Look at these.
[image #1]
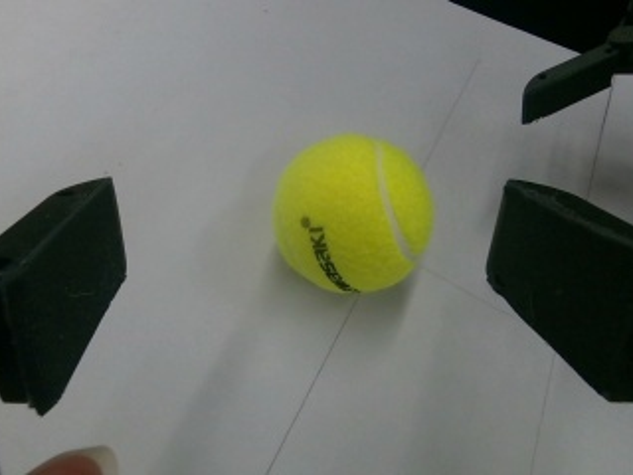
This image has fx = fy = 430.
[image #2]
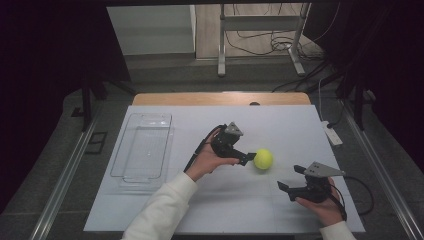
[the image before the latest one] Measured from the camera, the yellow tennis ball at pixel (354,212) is 15.4 centimeters away.
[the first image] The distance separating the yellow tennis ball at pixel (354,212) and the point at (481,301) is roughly 10.0 centimeters.
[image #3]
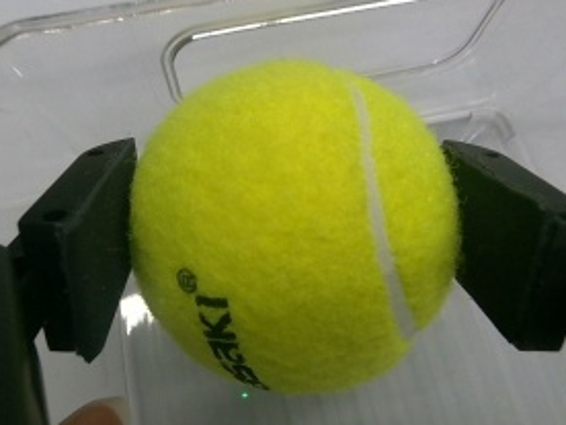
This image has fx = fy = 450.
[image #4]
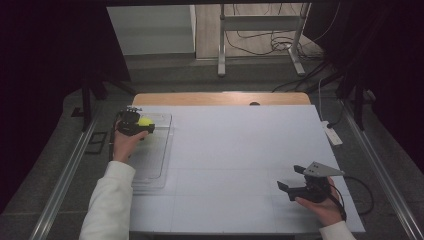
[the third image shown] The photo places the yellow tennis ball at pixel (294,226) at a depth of 7.3 centimeters.
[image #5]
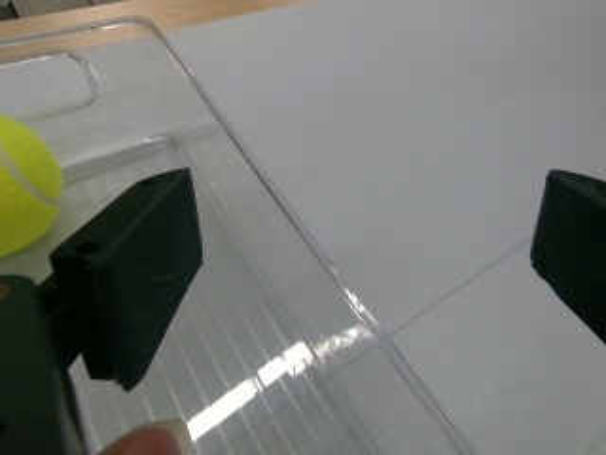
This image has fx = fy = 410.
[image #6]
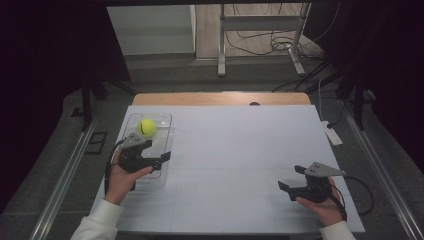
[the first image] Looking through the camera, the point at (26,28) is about 24.9 centimeters away.
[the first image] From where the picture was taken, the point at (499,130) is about 29.0 centimeters away.
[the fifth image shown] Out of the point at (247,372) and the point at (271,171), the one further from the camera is the point at (271,171).
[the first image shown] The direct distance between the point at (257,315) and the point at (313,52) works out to 19.5 centimeters.
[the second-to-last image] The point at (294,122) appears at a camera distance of 28.5 centimeters.
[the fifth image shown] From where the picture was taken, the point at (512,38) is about 38.4 centimeters away.
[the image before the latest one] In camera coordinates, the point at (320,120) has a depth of 28.8 centimeters.
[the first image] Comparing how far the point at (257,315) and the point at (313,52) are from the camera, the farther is the point at (313,52).
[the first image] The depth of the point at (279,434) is 16.3 centimeters.
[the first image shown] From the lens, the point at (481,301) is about 21.6 centimeters away.
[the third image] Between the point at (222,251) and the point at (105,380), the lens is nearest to the point at (222,251).
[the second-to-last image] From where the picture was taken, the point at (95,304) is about 6.9 centimeters away.
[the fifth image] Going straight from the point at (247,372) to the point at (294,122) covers 17.2 centimeters.
